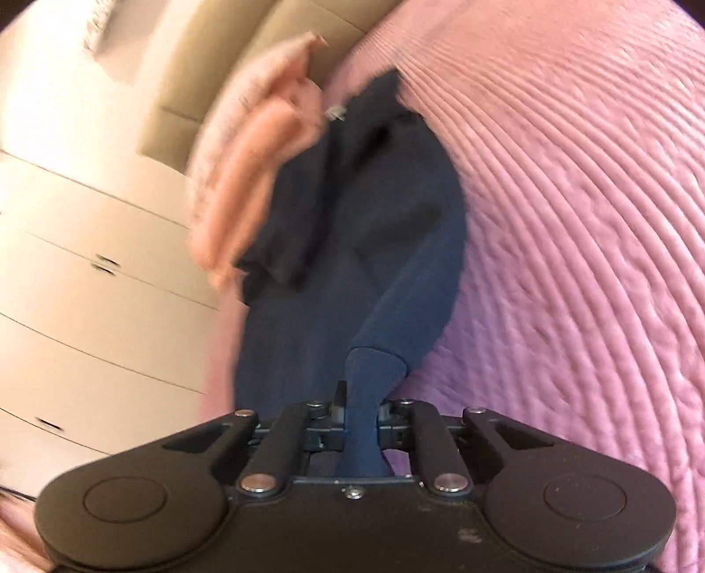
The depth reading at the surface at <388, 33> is 0.64 m.
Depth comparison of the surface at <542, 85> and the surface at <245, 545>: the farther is the surface at <542, 85>.
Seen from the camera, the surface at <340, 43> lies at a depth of 0.83 m.
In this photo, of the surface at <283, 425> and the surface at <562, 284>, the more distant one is the surface at <562, 284>.
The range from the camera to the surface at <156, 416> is 1.26 m.
